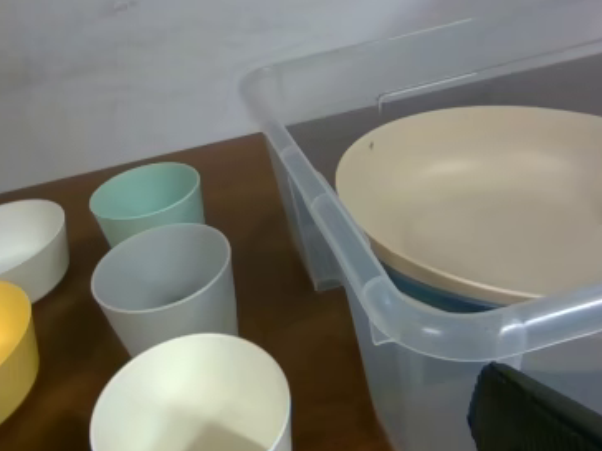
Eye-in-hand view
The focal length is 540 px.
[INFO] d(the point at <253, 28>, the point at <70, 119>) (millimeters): 226
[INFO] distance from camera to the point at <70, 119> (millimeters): 567
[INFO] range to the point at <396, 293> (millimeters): 164
